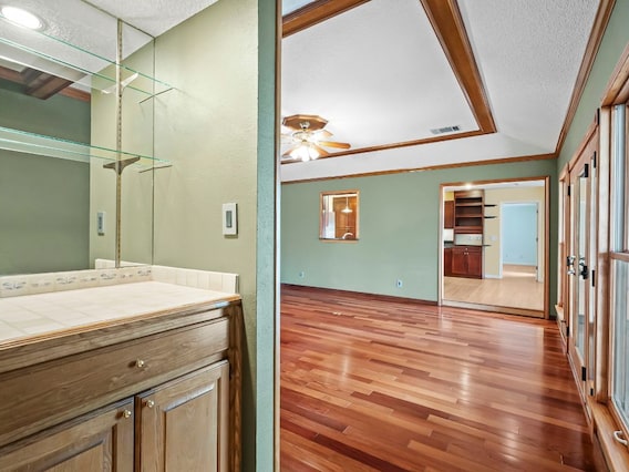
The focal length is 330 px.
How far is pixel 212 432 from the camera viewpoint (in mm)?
1231

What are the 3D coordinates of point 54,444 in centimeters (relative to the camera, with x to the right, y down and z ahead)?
(-66, 53, 83)

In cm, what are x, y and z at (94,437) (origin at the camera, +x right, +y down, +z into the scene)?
(-61, 56, 91)

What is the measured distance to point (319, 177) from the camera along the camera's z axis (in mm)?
6654

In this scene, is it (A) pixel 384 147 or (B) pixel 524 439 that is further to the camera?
(A) pixel 384 147

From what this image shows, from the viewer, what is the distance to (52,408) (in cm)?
82

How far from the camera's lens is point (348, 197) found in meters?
6.60

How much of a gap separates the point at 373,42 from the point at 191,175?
63.3 inches

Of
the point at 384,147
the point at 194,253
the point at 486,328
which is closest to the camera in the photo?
the point at 194,253

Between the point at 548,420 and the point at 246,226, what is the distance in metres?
2.27

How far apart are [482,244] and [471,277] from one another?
917 mm

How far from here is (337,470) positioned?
5.42 feet

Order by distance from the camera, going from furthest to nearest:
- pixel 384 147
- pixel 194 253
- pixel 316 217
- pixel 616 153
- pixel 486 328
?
pixel 316 217 > pixel 384 147 > pixel 486 328 > pixel 616 153 > pixel 194 253

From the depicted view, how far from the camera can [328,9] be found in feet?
6.34

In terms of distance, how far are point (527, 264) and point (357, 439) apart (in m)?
12.0

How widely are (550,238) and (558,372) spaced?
2361mm

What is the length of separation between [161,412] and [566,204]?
440 cm

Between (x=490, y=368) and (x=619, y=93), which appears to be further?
(x=490, y=368)

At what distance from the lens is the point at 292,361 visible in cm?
305

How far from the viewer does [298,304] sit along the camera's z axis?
5.53m

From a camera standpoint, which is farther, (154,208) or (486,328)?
(486,328)

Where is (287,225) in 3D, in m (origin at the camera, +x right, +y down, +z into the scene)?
(-0.60, -0.23, 7.27)

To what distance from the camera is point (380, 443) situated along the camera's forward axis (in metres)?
1.87
